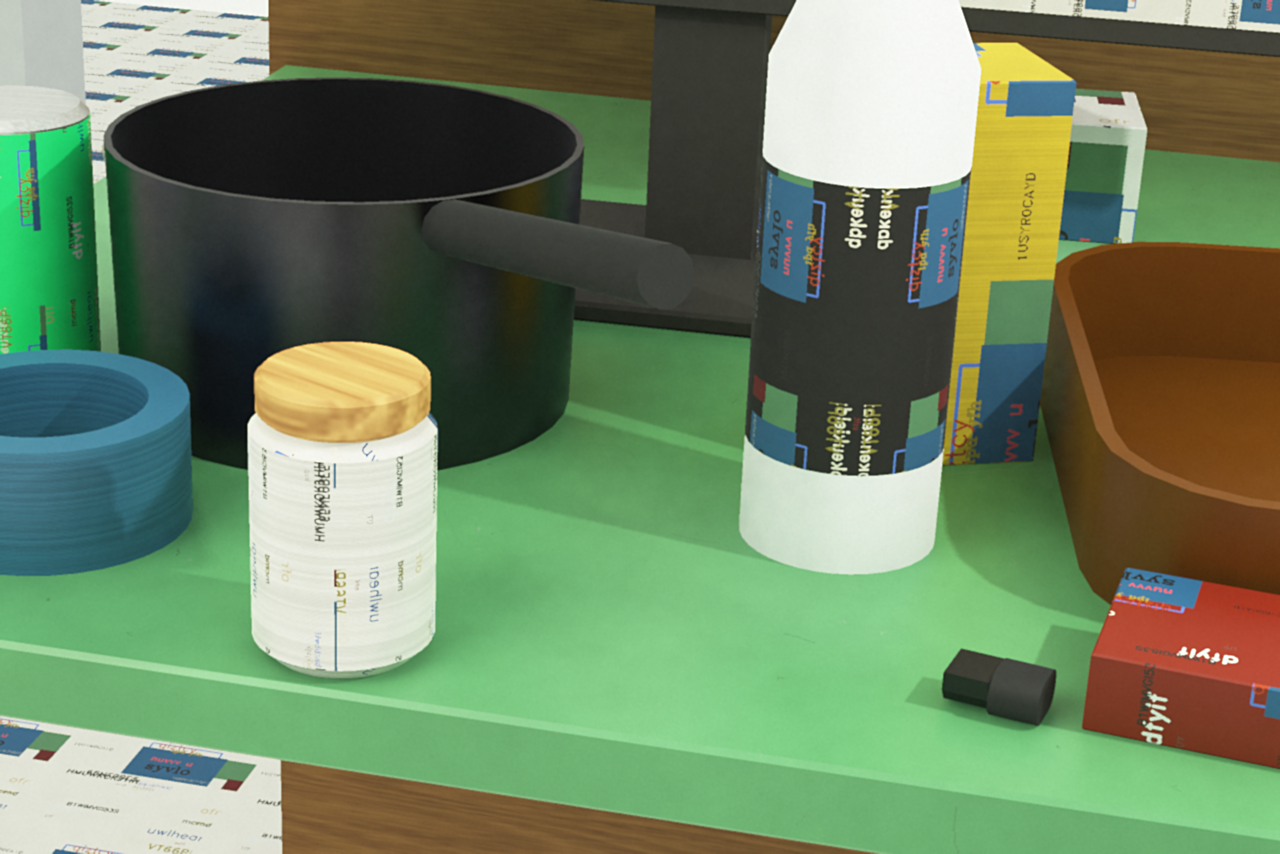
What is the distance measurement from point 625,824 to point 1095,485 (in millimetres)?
918

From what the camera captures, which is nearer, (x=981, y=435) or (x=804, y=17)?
(x=804, y=17)

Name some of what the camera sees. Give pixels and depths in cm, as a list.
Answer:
- jar (342, 508): 76.5 cm
- pot (364, 260): 91.4 cm

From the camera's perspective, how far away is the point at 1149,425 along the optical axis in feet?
3.39

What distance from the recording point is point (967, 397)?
977 millimetres

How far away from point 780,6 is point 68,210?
360mm

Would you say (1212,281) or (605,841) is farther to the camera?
(605,841)

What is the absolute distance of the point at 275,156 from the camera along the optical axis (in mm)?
1088

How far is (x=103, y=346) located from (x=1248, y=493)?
1.667 ft

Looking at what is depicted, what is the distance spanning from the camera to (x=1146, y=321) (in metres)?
1.11

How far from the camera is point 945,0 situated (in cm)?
82.8

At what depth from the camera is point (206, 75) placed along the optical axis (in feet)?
17.26

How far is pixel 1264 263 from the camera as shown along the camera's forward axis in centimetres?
109.6

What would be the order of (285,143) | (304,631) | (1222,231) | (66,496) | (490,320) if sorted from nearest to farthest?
(304,631), (66,496), (490,320), (285,143), (1222,231)

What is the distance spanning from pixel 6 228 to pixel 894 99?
0.39 metres

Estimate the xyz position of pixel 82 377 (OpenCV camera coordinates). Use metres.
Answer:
(-0.217, -0.019, 0.924)

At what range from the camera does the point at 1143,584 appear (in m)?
0.82

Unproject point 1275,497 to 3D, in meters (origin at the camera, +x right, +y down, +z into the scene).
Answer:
(0.259, 0.029, 0.964)
